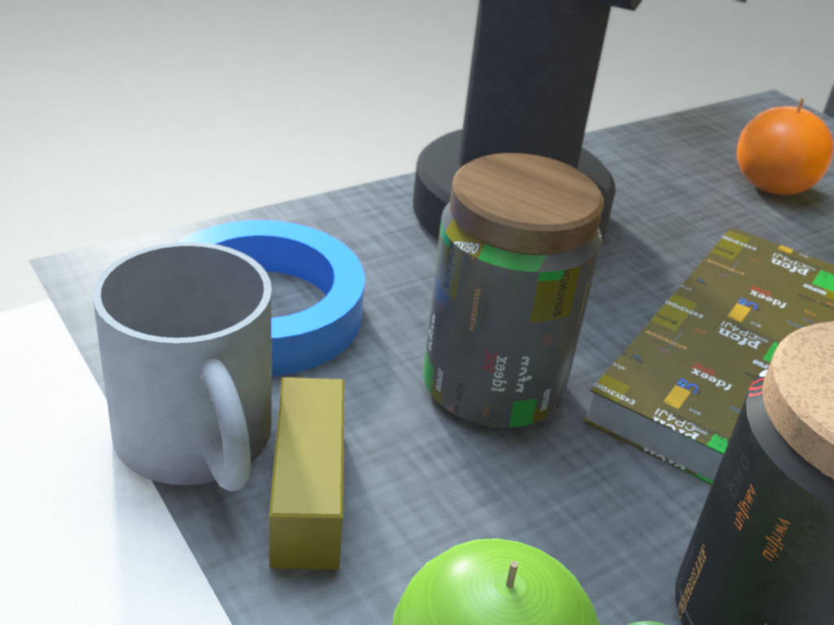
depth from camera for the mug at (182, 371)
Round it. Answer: roughly 38 cm
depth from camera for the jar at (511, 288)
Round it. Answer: roughly 41 cm
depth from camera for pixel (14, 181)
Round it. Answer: roughly 224 cm
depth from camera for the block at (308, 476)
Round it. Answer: roughly 38 cm
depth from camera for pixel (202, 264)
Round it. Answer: roughly 43 cm
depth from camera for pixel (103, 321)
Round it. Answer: roughly 38 cm
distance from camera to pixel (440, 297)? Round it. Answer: roughly 44 cm
